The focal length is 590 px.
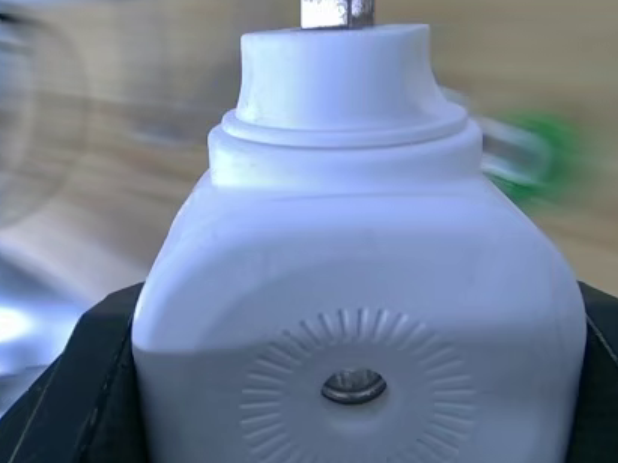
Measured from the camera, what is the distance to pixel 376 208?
0.07m

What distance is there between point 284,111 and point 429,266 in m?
0.03

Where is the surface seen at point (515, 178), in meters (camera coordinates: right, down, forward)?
(0.099, -0.026, 0.285)

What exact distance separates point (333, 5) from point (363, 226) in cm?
3.0

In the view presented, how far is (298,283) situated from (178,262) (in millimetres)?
14

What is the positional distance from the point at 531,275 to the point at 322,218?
0.083ft

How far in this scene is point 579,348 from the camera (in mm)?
73

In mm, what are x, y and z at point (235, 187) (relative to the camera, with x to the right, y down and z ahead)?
(-9, -6, 74)

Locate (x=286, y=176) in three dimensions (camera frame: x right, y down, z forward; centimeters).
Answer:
(-0.3, -0.6, 7.1)

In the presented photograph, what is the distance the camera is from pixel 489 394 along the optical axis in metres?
0.07

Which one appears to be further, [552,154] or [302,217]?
[552,154]

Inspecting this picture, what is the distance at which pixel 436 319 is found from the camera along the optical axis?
0.07 m

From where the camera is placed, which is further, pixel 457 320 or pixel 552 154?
pixel 552 154

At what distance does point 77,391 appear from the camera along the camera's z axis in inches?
2.60

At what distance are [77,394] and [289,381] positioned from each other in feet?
0.08

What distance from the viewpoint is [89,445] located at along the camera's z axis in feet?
0.20

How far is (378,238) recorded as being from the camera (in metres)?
0.07

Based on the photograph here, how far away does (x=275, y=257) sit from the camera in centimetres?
6.7

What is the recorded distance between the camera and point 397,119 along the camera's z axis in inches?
2.77

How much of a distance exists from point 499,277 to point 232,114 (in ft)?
0.13
